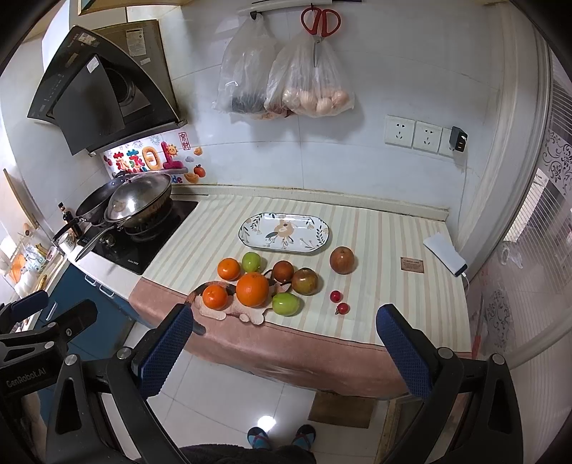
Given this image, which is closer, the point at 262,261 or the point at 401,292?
the point at 401,292

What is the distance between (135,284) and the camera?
60.0cm

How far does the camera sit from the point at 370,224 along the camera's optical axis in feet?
2.254

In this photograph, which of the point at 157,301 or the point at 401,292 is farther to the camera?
the point at 157,301

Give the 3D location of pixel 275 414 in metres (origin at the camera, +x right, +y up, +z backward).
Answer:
(-0.050, -0.892, -0.887)

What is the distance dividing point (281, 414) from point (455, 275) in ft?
3.351

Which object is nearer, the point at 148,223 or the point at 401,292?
the point at 401,292

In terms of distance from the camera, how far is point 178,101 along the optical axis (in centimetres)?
62.3

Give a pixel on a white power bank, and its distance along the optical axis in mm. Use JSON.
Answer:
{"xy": [445, 254], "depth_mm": 548}

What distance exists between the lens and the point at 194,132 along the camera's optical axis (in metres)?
0.716

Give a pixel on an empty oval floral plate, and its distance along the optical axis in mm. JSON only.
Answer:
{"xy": [284, 233], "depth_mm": 682}

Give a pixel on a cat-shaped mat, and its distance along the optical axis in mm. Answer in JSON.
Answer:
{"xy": [229, 312], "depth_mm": 516}

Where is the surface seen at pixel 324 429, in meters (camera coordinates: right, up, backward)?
(0.200, -0.942, -0.798)

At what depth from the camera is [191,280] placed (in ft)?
1.959

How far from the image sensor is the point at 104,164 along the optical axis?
3.224 feet

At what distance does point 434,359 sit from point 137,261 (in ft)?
2.779

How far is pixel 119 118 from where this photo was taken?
1.524ft

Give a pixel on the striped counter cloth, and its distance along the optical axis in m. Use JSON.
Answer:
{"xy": [375, 228], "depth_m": 0.670}

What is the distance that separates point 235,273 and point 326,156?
45.4 centimetres

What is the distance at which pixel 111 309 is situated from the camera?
1.073 m

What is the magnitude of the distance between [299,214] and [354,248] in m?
0.231

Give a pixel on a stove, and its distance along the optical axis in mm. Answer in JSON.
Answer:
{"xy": [139, 239], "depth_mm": 735}
